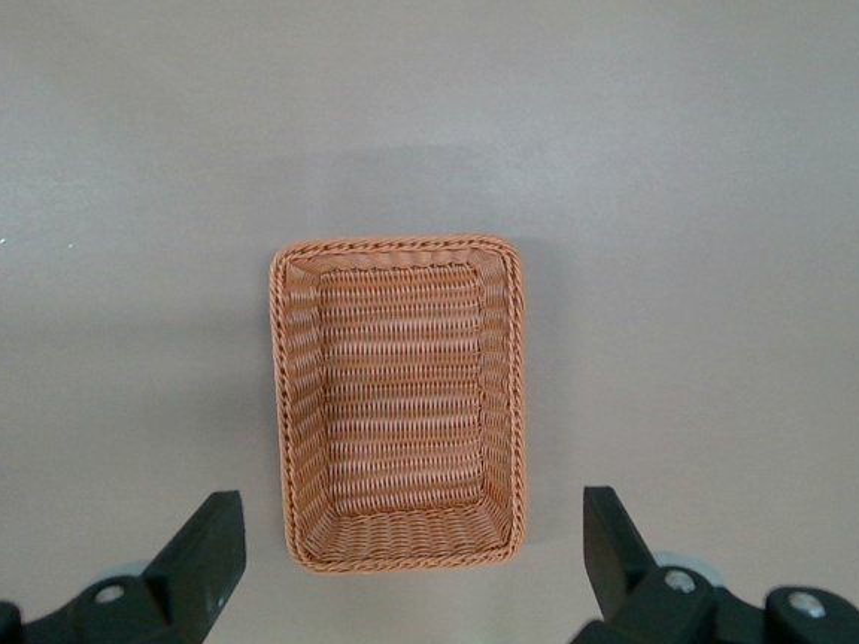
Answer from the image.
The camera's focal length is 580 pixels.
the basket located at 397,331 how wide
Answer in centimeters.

Around 24 centimeters, I'd say.

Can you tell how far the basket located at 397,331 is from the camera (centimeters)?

Estimated at 62 centimeters.

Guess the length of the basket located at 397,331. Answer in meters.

About 0.34 meters, I think.

